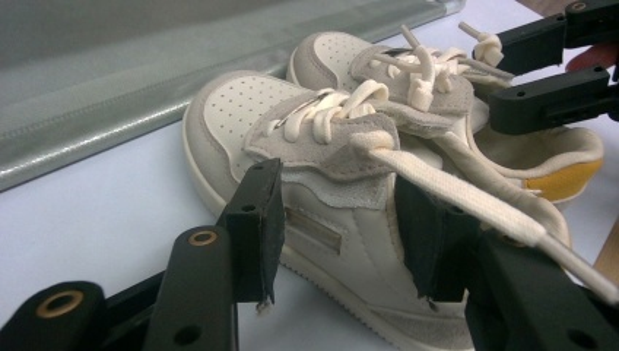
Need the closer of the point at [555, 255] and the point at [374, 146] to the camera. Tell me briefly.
The point at [555, 255], it seems.
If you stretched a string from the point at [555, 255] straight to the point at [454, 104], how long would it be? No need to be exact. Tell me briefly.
approx 7 cm
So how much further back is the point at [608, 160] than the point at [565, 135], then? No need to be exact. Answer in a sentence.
It's 9 cm deeper.
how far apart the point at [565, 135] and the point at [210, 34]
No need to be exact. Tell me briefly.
Estimated: 21 cm.
